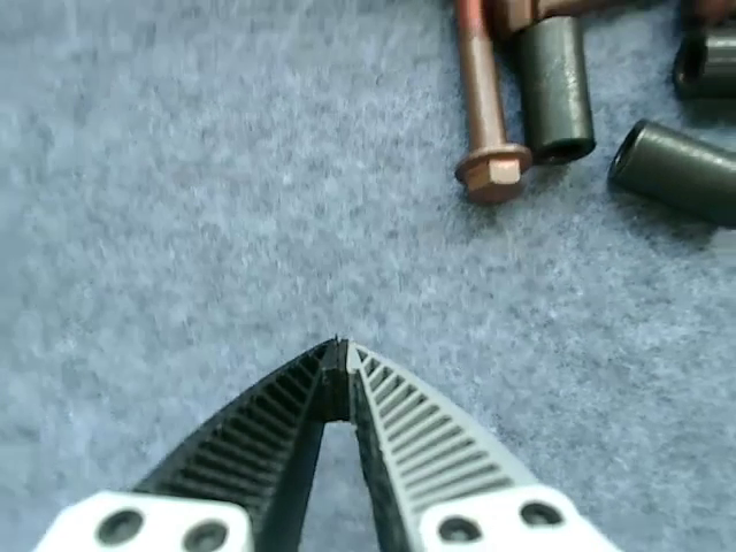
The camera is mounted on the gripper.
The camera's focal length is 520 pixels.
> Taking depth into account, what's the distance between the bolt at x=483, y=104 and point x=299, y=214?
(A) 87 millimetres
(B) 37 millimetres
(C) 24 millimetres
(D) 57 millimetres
(D) 57 millimetres
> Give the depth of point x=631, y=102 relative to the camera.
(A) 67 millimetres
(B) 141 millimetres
(B) 141 millimetres
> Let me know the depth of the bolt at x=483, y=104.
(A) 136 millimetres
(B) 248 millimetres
(A) 136 millimetres
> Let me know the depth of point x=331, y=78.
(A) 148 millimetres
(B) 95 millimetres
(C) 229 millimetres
(A) 148 millimetres
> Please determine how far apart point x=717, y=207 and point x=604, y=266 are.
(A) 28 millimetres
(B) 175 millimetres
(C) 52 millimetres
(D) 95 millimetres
(A) 28 millimetres
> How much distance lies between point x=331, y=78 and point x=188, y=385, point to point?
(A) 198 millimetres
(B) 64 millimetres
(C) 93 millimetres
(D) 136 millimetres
(C) 93 millimetres
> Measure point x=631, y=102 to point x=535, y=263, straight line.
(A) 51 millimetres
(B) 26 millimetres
(A) 51 millimetres
